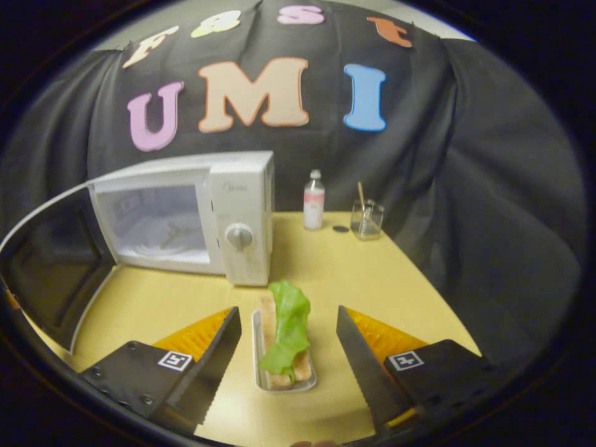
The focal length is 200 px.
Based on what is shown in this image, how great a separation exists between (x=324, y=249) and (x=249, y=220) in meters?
0.284

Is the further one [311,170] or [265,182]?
[311,170]

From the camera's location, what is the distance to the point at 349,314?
0.126 m

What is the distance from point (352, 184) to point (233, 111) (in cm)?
53.9

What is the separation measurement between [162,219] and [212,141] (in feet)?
1.135

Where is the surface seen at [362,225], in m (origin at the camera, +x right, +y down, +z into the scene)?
(0.198, 0.005, 0.592)

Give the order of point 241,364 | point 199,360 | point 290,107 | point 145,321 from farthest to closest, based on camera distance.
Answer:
point 290,107 > point 145,321 > point 241,364 > point 199,360

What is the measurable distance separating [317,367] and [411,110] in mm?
946

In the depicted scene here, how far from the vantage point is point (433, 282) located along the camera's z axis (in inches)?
31.39

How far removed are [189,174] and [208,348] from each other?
0.300m

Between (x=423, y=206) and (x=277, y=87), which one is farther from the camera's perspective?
(x=423, y=206)

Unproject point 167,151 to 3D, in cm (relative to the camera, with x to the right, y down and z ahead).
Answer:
(-48.8, -31.6, 59.2)

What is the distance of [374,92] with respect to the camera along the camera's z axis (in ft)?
1.847

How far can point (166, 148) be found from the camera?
1.921 ft

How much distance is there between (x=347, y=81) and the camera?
21.41 inches

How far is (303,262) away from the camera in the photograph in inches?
18.82

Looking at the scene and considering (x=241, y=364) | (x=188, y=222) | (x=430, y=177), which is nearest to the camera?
(x=241, y=364)

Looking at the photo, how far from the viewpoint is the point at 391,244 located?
56.8cm

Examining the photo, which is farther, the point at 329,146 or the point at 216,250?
the point at 329,146

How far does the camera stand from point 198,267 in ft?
1.273

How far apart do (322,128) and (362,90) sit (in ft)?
0.820

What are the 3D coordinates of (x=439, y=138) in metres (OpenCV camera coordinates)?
(0.613, -0.422, 0.625)

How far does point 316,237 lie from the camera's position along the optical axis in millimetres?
594
